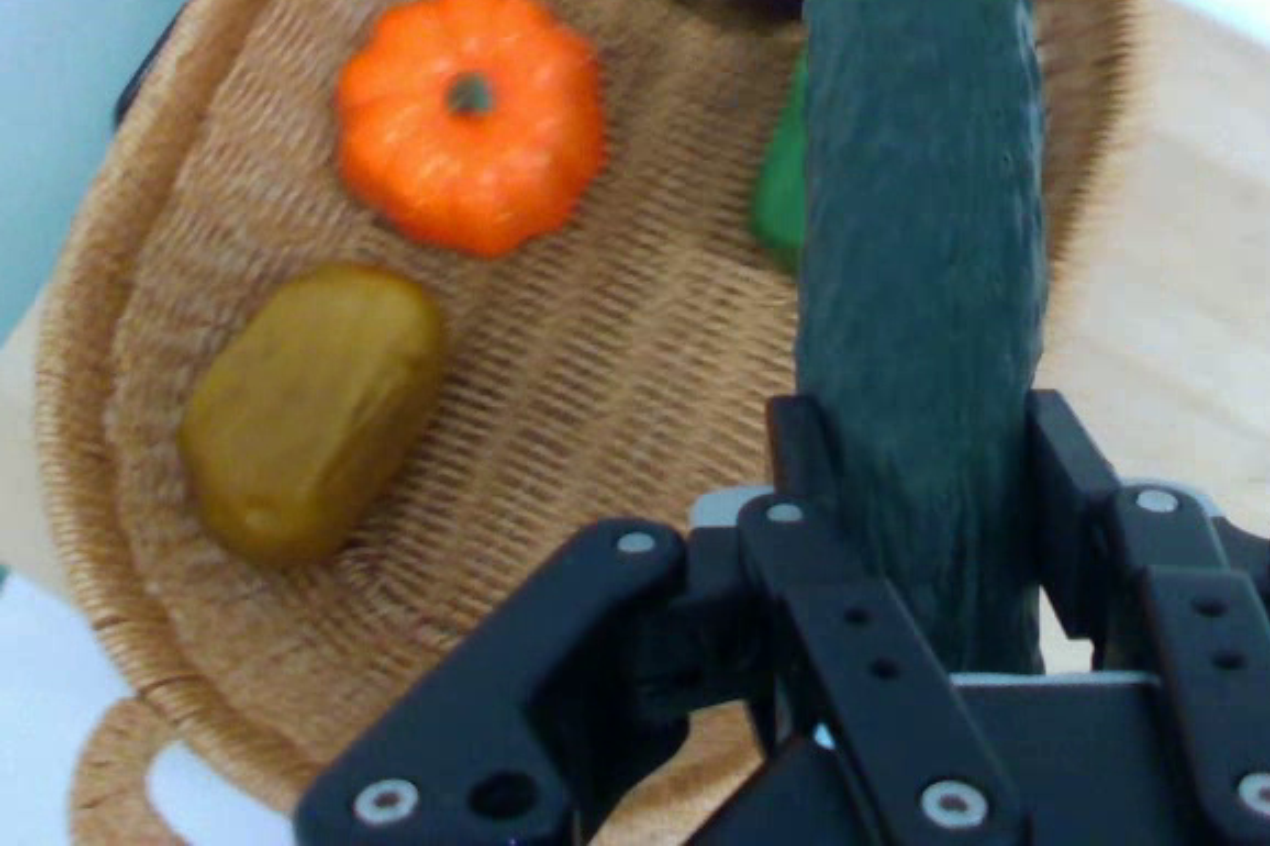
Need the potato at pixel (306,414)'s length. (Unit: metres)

about 0.091 m

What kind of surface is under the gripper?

A woven basket on a light tabletop

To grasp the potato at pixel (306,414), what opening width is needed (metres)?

about 0.062 m

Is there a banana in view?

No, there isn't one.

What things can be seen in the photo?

A woven basket, a small orange pumpkin, a brownish-yellow potato, a dark green cucumber, a partly hidden green item, a dark item at the top edge and a black gripper.

